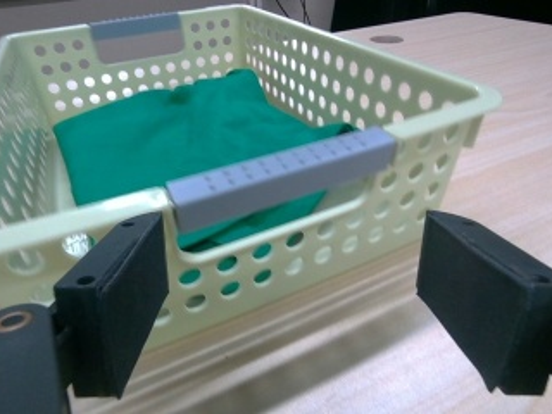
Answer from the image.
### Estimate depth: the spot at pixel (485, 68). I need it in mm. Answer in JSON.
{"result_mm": 443}

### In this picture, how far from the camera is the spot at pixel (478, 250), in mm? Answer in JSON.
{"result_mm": 78}

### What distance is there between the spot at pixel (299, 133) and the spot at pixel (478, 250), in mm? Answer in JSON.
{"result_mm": 194}

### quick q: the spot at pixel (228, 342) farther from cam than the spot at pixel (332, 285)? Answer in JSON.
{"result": false}

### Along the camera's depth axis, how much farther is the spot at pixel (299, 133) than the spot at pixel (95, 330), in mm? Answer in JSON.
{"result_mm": 197}

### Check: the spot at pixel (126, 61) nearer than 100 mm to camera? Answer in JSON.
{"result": false}

